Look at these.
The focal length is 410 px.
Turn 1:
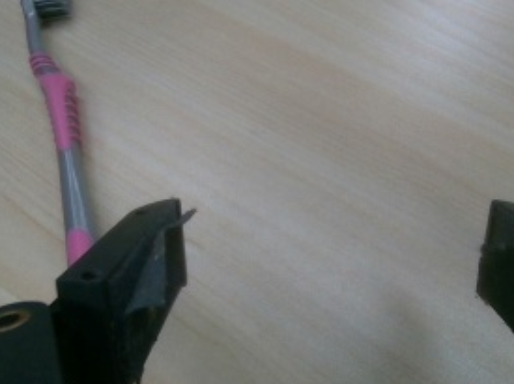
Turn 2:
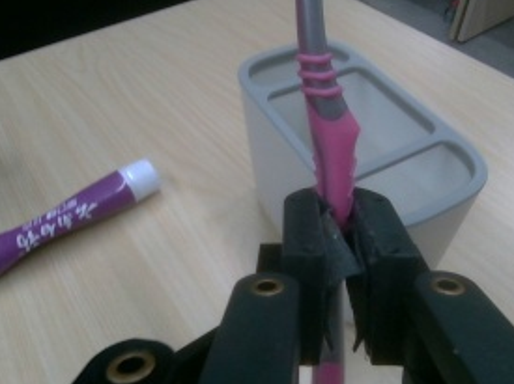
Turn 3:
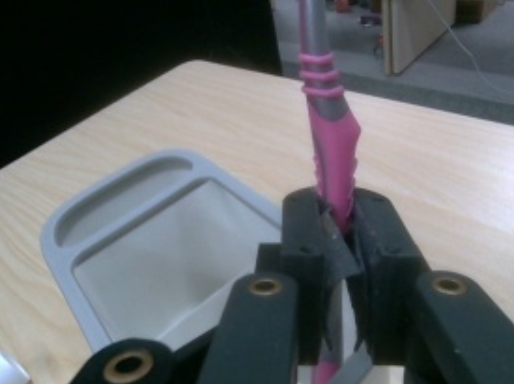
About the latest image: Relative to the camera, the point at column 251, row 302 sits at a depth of 6.5 centimetres.
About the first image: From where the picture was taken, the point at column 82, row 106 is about 16.5 centimetres away.
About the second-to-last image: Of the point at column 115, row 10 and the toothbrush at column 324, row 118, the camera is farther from the point at column 115, row 10.
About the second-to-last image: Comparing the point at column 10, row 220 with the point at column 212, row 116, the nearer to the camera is the point at column 10, row 220.
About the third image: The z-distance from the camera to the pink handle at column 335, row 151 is 9.1 centimetres.
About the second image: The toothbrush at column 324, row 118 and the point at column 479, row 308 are 4.9 centimetres apart.
